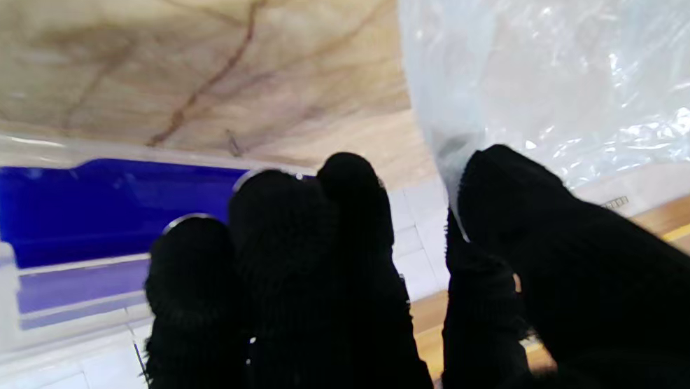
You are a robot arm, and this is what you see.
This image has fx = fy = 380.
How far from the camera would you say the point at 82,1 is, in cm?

The point at 82,1 sits about 9.4cm away.

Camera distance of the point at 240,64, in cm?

The camera is 13.2cm from the point at 240,64.

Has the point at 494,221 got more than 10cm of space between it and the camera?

No

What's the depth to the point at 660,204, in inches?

Depth: 17.0in.

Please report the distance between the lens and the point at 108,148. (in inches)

That's 6.1in.

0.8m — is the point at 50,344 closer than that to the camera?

Yes

